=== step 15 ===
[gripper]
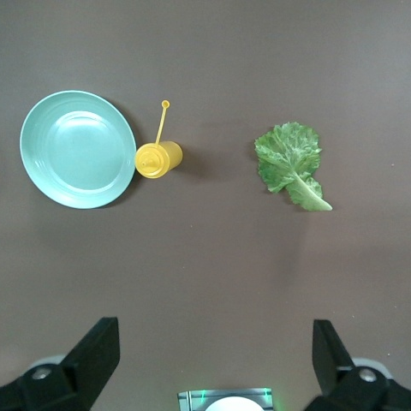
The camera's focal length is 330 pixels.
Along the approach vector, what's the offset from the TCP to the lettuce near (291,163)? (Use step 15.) Around 42 cm.
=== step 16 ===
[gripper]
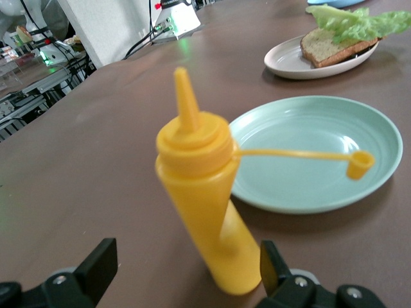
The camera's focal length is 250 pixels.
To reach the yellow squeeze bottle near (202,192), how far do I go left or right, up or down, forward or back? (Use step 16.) 1 cm right; 5 cm up; 5 cm back.
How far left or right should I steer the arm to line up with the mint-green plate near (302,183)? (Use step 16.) 11 cm right.
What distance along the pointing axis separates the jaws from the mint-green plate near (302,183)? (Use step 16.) Around 10 cm.
